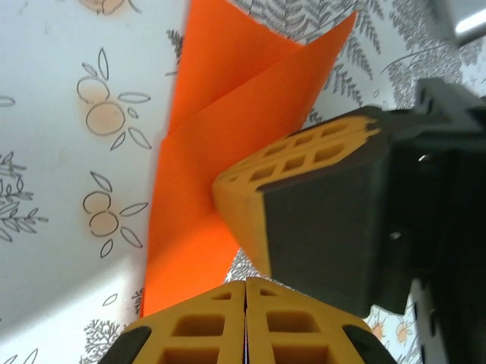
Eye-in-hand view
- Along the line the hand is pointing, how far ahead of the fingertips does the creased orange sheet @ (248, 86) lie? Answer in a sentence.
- Moving straight along its axis, the tool tip reaches the level of the creased orange sheet @ (248, 86) after 58mm.
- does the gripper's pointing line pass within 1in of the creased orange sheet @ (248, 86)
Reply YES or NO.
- NO
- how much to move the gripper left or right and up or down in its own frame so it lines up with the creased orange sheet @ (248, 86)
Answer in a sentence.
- The sideways and vertical offset from the gripper's axis to the creased orange sheet @ (248, 86) is 1mm right and 54mm up.
